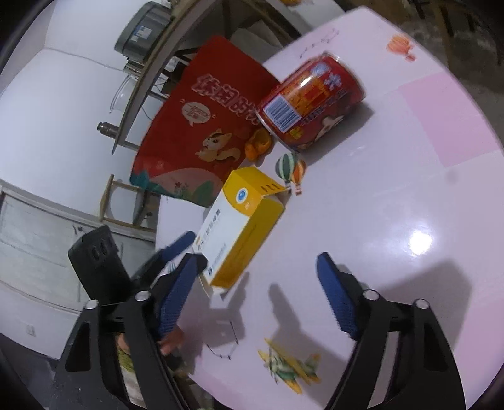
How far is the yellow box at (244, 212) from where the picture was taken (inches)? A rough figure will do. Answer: 7 in
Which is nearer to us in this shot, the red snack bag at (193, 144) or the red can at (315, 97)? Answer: the red can
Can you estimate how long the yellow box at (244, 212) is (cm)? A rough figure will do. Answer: 13 cm
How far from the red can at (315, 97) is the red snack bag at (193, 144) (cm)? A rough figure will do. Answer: 15 cm
